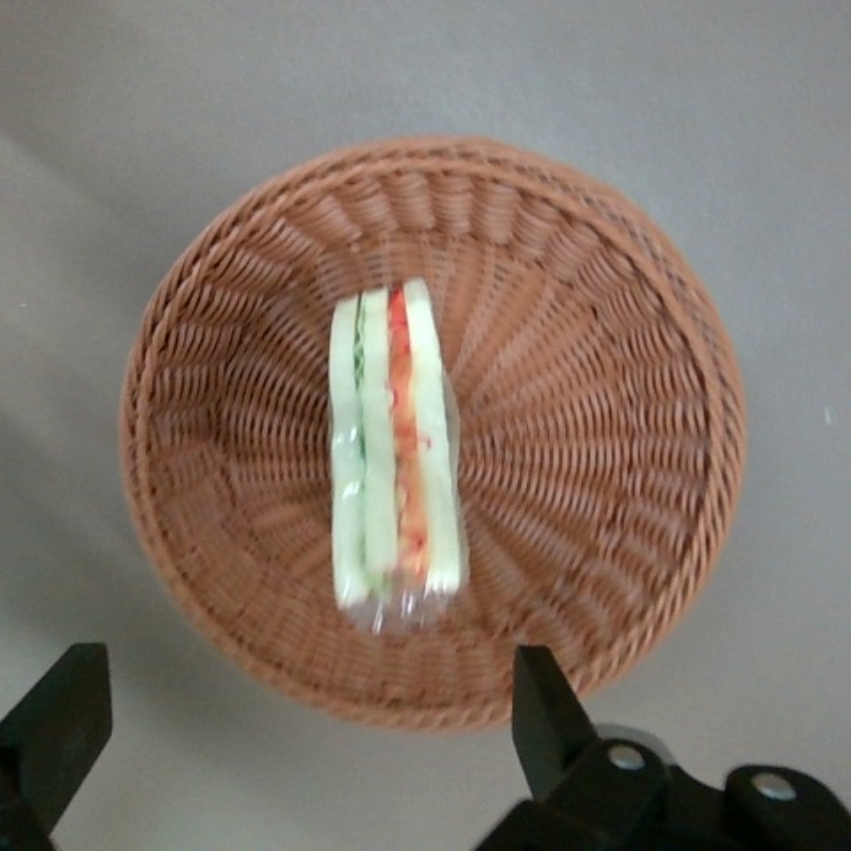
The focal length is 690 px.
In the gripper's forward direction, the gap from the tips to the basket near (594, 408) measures 194 mm.
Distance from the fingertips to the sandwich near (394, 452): 130 mm.
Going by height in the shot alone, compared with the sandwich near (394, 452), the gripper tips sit lower.
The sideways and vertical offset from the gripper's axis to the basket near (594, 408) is 129 mm right and 34 mm up.
